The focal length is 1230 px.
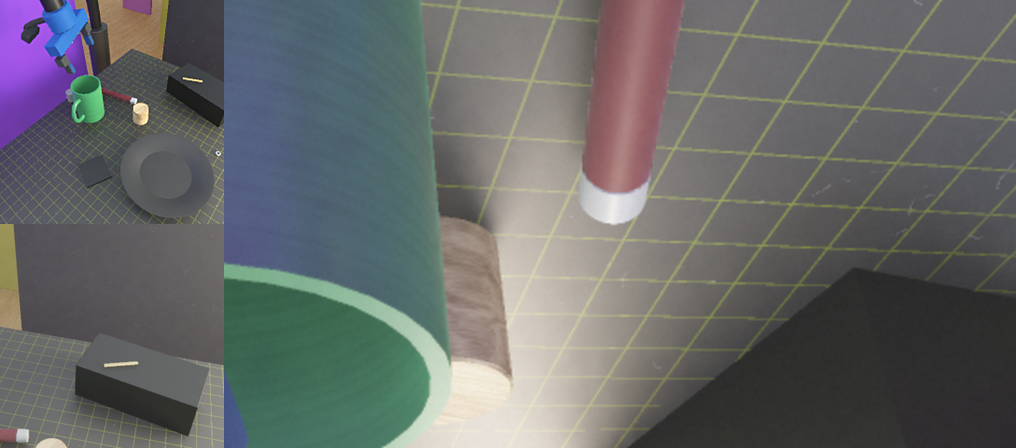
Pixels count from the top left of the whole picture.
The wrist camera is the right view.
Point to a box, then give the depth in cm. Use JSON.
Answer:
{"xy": [826, 447], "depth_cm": 37.3}

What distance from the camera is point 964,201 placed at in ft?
1.162

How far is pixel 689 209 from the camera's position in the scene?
0.335 m

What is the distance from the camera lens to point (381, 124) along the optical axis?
16.7 centimetres

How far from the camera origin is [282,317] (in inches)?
8.24

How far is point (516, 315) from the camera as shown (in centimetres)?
37.1

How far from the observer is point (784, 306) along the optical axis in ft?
1.286

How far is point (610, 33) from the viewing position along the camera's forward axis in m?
0.250
